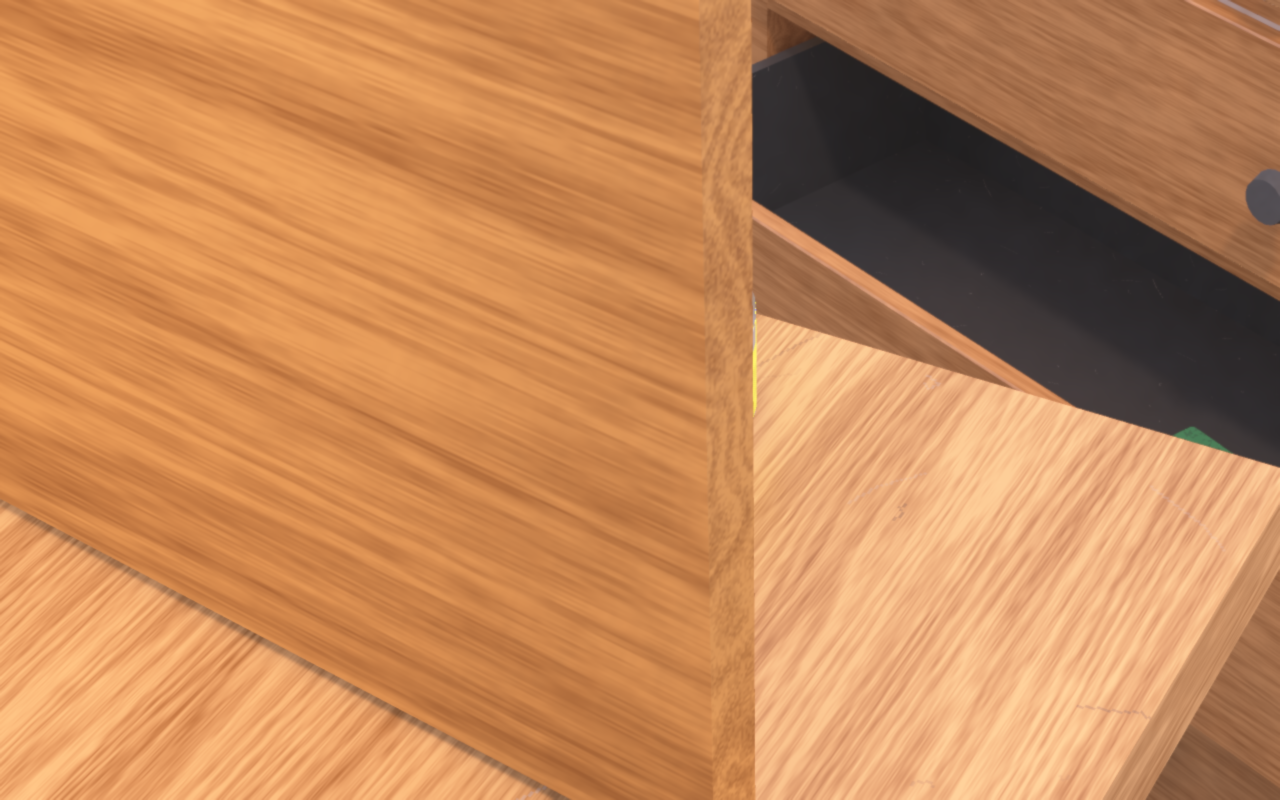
**Range to the point at 509,202?
A. 0.75 m
B. 0.49 m**
B

**How do the point at 1213,259 and the point at 432,485 compare, which is closer to the camera?
A. the point at 432,485
B. the point at 1213,259**
A

**Give me the range from the camera to the point at 709,246.
A. 0.77 m
B. 0.47 m**
B

**how far away is the point at 792,705 from the point at 1213,259
A. 0.94 m
B. 0.60 m
C. 1.47 m
D. 0.38 m**
A

**how about the point at 423,210, is it farther than 0.2 m from the camera
A. Yes
B. No**
A

